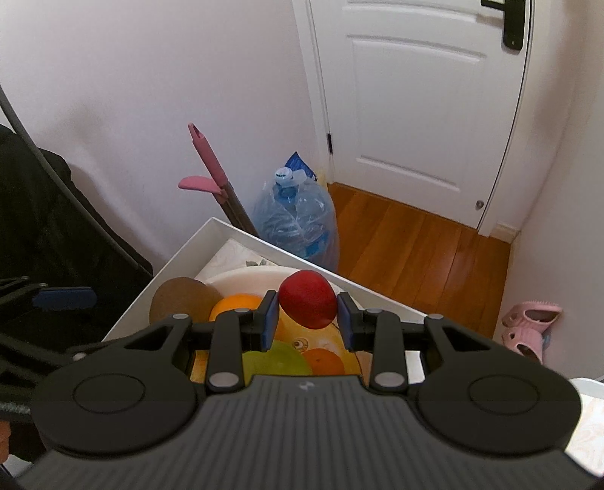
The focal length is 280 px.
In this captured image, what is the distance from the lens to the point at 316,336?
0.208 metres

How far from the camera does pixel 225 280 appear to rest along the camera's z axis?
0.234m

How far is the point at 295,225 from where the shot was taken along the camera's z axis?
0.812 meters

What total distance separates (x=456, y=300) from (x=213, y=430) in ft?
3.717

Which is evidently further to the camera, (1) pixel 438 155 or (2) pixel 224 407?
(1) pixel 438 155

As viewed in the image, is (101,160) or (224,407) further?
(101,160)

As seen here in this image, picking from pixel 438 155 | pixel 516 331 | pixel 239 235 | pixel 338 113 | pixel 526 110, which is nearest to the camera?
pixel 239 235

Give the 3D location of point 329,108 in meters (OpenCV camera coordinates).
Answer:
(0.106, -0.538, 1.137)

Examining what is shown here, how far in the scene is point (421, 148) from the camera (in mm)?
1030

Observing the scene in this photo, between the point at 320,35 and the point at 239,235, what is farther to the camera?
the point at 320,35

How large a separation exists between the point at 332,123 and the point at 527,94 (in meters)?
0.835

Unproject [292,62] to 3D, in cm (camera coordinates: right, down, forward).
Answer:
(-4.8, -66.4, 94.9)

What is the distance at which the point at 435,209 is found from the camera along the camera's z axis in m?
1.217

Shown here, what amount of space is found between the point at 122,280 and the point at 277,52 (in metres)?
0.885

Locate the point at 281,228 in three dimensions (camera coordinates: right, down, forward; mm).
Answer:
(-70, -13, 834)

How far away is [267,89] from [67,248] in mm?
811

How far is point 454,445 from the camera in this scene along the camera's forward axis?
3.4cm

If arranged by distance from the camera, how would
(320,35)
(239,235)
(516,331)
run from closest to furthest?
(239,235), (516,331), (320,35)

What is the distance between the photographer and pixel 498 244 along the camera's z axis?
3.536 feet

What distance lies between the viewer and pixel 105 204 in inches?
22.26

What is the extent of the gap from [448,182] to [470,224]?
0.251 meters

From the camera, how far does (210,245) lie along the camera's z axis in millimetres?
282

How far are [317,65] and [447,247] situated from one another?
0.948 metres
